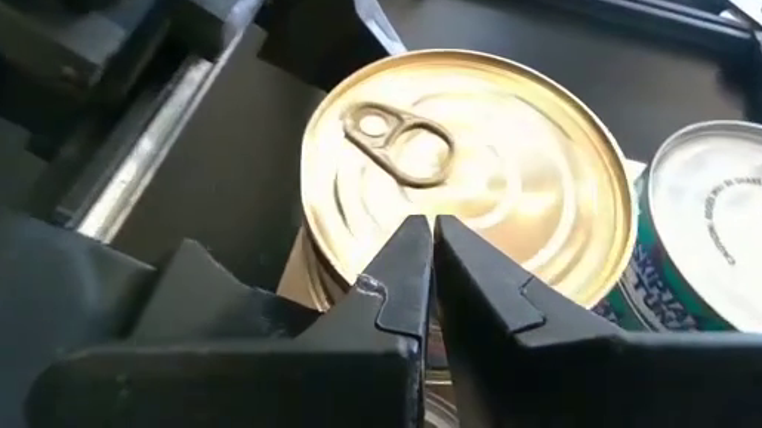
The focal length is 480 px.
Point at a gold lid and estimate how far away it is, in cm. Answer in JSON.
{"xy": [447, 132], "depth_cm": 13.2}
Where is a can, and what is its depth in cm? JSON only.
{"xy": [749, 264], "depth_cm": 14.4}
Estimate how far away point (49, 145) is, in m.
0.097
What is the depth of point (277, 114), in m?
0.294
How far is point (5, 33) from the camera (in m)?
0.081
